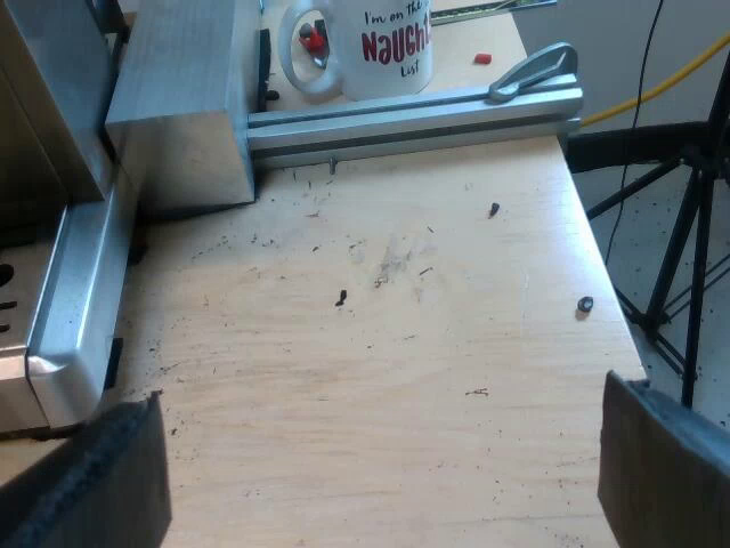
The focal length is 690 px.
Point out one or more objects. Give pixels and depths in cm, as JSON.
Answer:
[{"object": "metal rail", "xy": [411, 114], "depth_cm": 50.1}]

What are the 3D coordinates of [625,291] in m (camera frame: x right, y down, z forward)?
(0.508, 0.011, 1.420)

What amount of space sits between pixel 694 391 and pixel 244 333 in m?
1.063

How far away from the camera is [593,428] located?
1.176 ft

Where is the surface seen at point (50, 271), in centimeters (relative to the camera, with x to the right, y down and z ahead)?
(-17.9, -0.8, 38.9)

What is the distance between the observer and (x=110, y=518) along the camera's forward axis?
0.082m

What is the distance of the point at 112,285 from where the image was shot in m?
0.414

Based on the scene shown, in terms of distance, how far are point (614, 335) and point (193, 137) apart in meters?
0.285

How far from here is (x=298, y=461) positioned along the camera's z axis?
1.190ft

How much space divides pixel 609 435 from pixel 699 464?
23 mm

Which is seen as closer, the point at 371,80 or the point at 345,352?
the point at 345,352

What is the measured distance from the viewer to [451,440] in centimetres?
36.2

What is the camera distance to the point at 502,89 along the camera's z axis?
0.497 metres

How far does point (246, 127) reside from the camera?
49.8 cm

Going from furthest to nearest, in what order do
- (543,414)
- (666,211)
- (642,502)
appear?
(666,211), (543,414), (642,502)

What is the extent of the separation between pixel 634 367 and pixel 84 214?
33.0cm

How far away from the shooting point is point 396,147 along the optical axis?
51.6 centimetres

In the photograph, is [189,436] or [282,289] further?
[282,289]
